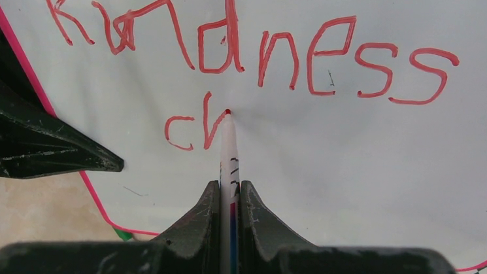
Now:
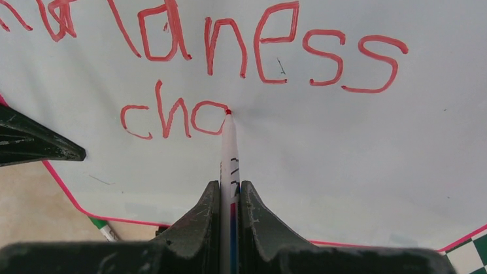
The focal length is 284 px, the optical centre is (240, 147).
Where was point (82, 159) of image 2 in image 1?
[120, 170]
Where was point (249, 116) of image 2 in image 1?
[293, 127]
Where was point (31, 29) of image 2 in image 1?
[93, 43]
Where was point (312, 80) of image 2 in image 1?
[359, 92]
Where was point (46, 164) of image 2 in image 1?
[83, 175]
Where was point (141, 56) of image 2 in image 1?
[195, 68]
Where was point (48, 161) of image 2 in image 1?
[86, 172]
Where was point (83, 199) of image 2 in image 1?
[113, 210]
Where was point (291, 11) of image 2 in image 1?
[347, 25]
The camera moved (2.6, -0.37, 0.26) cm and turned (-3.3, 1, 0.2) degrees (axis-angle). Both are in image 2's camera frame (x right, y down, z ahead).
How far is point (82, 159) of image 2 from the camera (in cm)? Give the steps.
In image 1: (120, 170)
Lens distortion: small
Without the rotation = (120, 170) rotated by (3.3, -1, -0.2) degrees = (115, 154)
Shift in x = 115 − 82 = 33 px
Pixels from centre = 115 − 240 = -125 px
Depth = (focal length × move right − pixels from centre × move ahead) / shift = (284 × 2.6 − (-125) × 0.26) / 33 = (738.4 − (-32.5)) / 33 = 770.9 / 33 = 23.4 cm
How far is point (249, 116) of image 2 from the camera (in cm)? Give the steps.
In image 1: (293, 127)
Lens distortion: small
Without the rotation = (293, 127) rotated by (3.3, -1, -0.2) degrees = (288, 110)
Shift in x = 288 − 249 = 39 px
Pixels from centre = 288 − 240 = 48 px
Depth = (focal length × move right − pixels from centre × move ahead) / shift = (284 × 2.6 − 48 × 0.26) / 39 = (738.4 − 12.48) / 39 = 725.92 / 39 = 18.6 cm
